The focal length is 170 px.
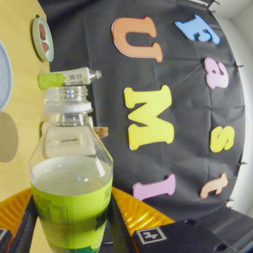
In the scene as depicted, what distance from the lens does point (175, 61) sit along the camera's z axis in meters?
0.851

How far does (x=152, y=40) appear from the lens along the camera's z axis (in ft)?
2.609

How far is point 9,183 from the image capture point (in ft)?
0.750

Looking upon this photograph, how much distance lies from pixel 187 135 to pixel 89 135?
893mm

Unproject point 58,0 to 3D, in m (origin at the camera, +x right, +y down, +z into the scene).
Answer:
(-0.293, -0.827, 0.609)

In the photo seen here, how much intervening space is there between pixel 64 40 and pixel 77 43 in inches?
2.39

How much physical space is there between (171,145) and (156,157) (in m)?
0.112

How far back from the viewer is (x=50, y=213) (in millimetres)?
93

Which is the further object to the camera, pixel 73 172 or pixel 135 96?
pixel 135 96

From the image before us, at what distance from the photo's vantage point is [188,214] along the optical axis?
976 millimetres

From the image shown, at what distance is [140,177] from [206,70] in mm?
834

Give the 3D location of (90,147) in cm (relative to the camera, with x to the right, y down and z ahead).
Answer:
(-2.4, 1.6, 10.9)

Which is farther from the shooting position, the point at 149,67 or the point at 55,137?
the point at 149,67

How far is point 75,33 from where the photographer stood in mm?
670

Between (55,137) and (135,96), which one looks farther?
(135,96)

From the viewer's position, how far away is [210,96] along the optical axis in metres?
0.947

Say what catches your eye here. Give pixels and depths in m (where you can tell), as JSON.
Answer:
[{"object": "bottle", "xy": [71, 176], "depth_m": 0.096}, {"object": "small round dish", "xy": [43, 39]}, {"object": "round brown coaster", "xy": [3, 136], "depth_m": 0.235}]

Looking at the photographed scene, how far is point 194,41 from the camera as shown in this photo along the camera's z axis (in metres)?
0.887
